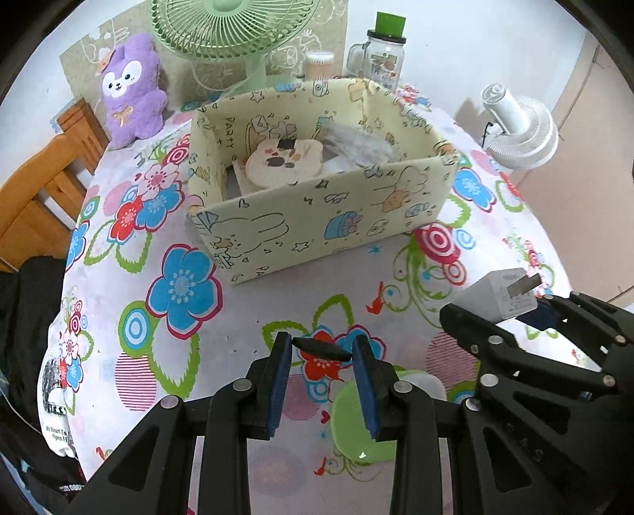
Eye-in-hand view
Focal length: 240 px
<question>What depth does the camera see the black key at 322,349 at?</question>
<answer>12.3 cm.</answer>
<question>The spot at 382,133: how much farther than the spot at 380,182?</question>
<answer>8.4 cm.</answer>
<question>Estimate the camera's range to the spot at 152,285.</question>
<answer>20.5 cm.</answer>
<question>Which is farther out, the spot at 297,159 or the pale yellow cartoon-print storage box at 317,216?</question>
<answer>The spot at 297,159.</answer>
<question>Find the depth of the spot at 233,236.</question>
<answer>14.5 cm.</answer>
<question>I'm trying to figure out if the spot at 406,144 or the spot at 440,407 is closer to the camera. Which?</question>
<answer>The spot at 440,407.</answer>
